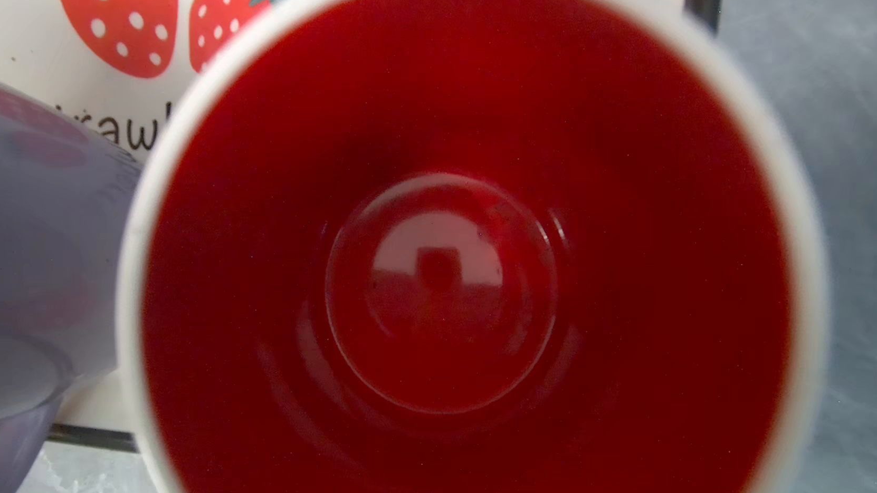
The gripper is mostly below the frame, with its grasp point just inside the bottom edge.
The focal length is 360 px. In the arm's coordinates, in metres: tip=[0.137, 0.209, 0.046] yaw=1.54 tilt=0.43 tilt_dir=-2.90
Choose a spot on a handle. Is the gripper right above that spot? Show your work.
Handle: pixel (0, 484)
Where the gripper would land: (413, 425)
Error right in the image ~ -0.118 m
Error up in the image ~ -0.005 m
Image right, in the arm's axes = (cos(yaw), sin(yaw)) = (cos(1.54), sin(1.54)) = (0.031, 1.000)
Image up, in the arm's axes = (-sin(yaw), cos(yaw)) = (-1.000, 0.031)
Move = error right * image right + error up * image up = -0.118 * (0.031, 1.000) + (-0.005) * (-1.000, 0.031) = (0.001, -0.118) m
Goal = tip + move = (0.137, 0.209) + (0.001, -0.118) = (0.138, 0.091) m
Length of the move = sqrt(0.001**2 + (-0.118)**2) = 0.118 m
Lined up (within 0.02 m)? 0.118 >= 0.02, so no
